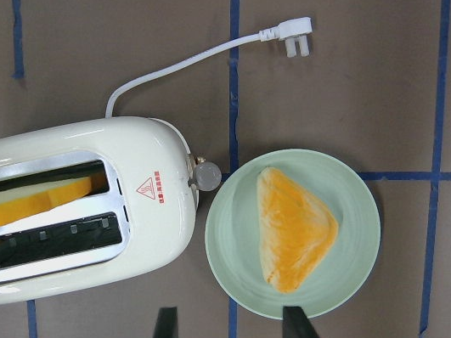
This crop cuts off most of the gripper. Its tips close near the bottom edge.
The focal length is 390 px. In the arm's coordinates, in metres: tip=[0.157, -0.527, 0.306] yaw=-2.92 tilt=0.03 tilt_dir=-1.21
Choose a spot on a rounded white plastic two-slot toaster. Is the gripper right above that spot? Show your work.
Rounded white plastic two-slot toaster: pixel (116, 233)
Where the gripper would land: (212, 221)
Offset right in the image ≈ -0.084 m
Offset up in the image ≈ 0.008 m (measured parallel to the ground, though from here the point appears below the landing spot)
Image right, in the arm's axes = (cos(yaw), sin(yaw)) = (cos(-2.92), sin(-2.92)) = (-0.976, -0.220)
Image up, in the arm's axes = (-sin(yaw), cos(yaw)) = (0.220, -0.976)
Move = offset right · image right + offset up · image up = -0.084 · (-0.976, -0.220) + 0.008 · (0.220, -0.976) = (0.084, 0.011) m
New position = tip + move = (0.157, -0.527) + (0.084, 0.011) = (0.241, -0.516) m
Length of the move = √(0.084² + 0.011²) = 0.085 m
Lined up (within 0.02 m)? 0.085 ≥ 0.02, so no
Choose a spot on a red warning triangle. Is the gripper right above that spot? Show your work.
Red warning triangle: pixel (146, 188)
Where the gripper would land: (212, 221)
Offset right in the image ≈ -0.053 m
Offset up in the image ≈ 0.049 m
Image right, in the arm's axes = (cos(yaw), sin(yaw)) = (cos(-2.92), sin(-2.92)) = (-0.976, -0.220)
Image up, in the arm's axes = (-sin(yaw), cos(yaw)) = (0.220, -0.976)
Move = offset right · image right + offset up · image up = -0.053 · (-0.976, -0.220) + 0.049 · (0.220, -0.976) = (0.063, -0.036) m
New position = tip + move = (0.157, -0.527) + (0.063, -0.036) = (0.220, -0.563) m
Length of the move = √(0.063² + (-0.036)²) = 0.073 m
Lined up (within 0.02 m)? 0.073 ≥ 0.02, so no
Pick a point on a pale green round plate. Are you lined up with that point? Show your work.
Pale green round plate: pixel (231, 238)
Where the gripper would land: (212, 221)
Offset right in the image ≈ 0.023 m
Offset up in the image ≈ -0.023 m
Image right, in the arm's axes = (cos(yaw), sin(yaw)) = (cos(-2.92), sin(-2.92)) = (-0.976, -0.220)
Image up, in the arm's axes = (-sin(yaw), cos(yaw)) = (0.220, -0.976)
Move = offset right · image right + offset up · image up = 0.023 · (-0.976, -0.220) + (-0.023) · (0.220, -0.976) = (-0.028, 0.017) m
New position = tip + move = (0.157, -0.527) + (-0.028, 0.017) = (0.129, -0.510) m
Length of the move = √((-0.028)² + 0.017²) = 0.033 m
Lined up (within 0.02 m)? 0.033 ≥ 0.02, so no
